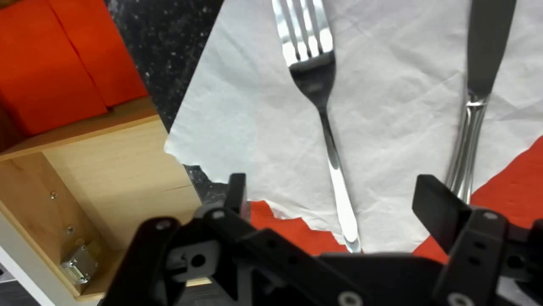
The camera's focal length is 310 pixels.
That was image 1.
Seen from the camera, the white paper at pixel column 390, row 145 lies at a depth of 20 cm.
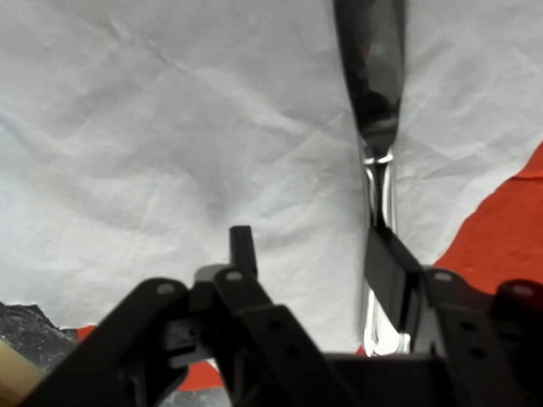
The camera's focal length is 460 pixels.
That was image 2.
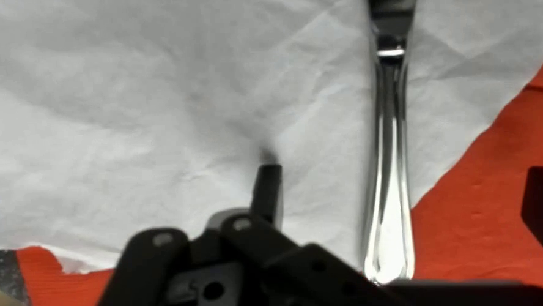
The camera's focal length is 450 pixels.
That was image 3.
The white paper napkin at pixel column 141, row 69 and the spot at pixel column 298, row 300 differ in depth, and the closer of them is the spot at pixel column 298, row 300.
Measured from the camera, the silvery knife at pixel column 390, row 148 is 15 cm away.
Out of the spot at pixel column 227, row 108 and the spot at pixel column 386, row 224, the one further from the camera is the spot at pixel column 386, row 224.
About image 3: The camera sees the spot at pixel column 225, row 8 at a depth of 13 cm.
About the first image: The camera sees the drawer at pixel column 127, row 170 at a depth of 41 cm.
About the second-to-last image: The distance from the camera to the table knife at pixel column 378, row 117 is 16 cm.
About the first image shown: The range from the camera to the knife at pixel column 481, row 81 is 17 cm.
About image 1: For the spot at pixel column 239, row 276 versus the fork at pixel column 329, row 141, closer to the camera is the spot at pixel column 239, row 276.
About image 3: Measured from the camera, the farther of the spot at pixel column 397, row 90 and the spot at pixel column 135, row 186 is the spot at pixel column 135, row 186.
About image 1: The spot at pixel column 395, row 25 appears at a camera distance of 16 cm.
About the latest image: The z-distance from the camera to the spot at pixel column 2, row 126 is 15 cm.
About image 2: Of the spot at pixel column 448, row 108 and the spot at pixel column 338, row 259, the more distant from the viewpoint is the spot at pixel column 338, row 259.
